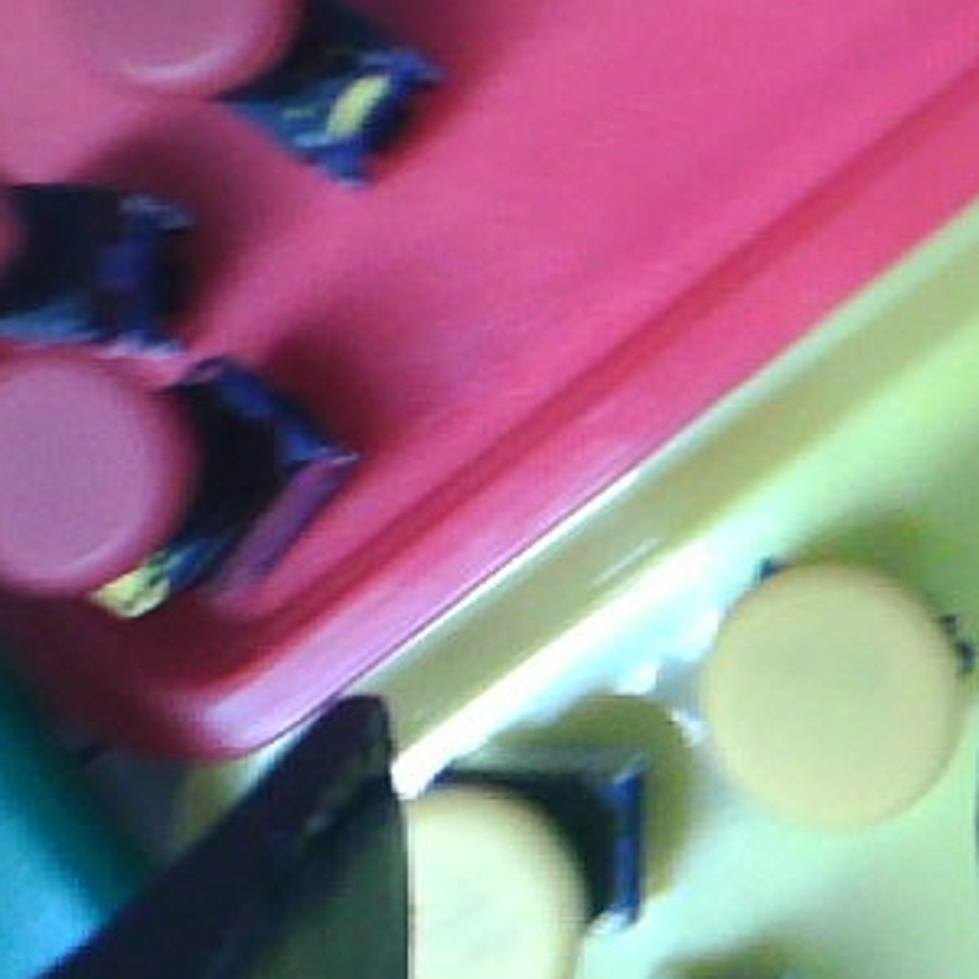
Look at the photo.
the yellow button @ column 833, row 667 grip opening - 37mm
